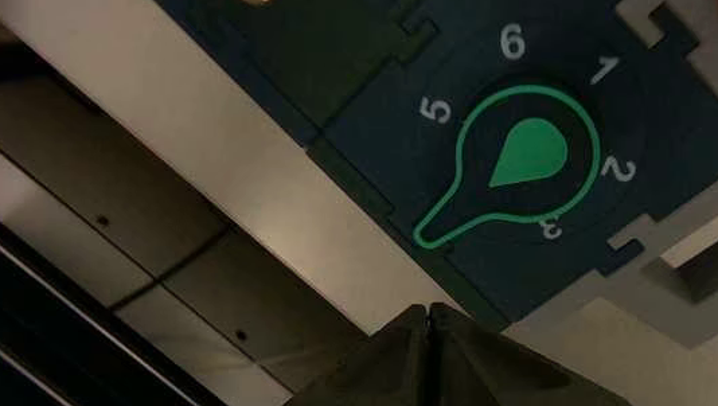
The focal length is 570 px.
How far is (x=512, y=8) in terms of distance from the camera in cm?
17.2

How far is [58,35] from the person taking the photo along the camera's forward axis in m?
0.325

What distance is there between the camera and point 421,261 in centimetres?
21.2

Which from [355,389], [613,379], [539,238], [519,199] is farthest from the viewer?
[613,379]

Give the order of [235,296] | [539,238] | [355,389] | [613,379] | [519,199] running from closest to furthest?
1. [355,389]
2. [519,199]
3. [539,238]
4. [613,379]
5. [235,296]

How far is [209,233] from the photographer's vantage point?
1.641 feet

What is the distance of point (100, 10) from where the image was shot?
0.310 metres

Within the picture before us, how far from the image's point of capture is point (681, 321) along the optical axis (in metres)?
0.191

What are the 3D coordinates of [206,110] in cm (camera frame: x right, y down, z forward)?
(-8.1, -4.9, 31.3)

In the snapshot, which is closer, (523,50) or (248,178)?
(523,50)

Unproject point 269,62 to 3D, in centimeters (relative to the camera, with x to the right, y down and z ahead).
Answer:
(-3.0, -4.8, 20.2)

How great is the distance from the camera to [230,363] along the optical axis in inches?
18.52

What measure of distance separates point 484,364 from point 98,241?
1.430 ft

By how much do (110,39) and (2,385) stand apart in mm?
195

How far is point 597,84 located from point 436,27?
0.053 meters

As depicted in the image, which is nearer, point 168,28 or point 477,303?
point 477,303

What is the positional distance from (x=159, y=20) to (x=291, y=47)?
13.7 centimetres

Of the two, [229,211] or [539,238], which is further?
[229,211]

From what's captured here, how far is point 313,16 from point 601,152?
0.104 metres

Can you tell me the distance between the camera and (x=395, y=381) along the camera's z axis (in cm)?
9.3

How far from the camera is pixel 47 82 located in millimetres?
517

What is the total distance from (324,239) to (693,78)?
204mm

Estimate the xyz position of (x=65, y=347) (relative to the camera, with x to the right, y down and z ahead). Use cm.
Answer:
(-17.5, 8.7, 35.1)
